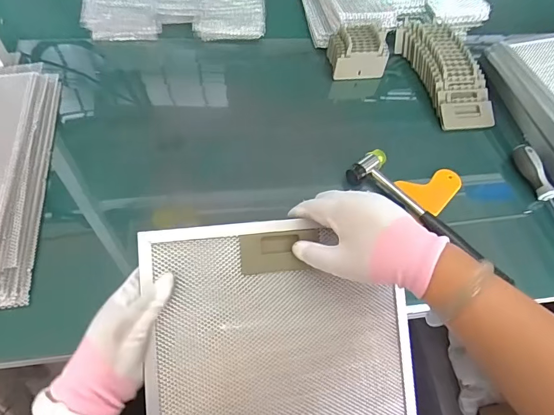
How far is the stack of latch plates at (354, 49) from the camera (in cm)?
65.6
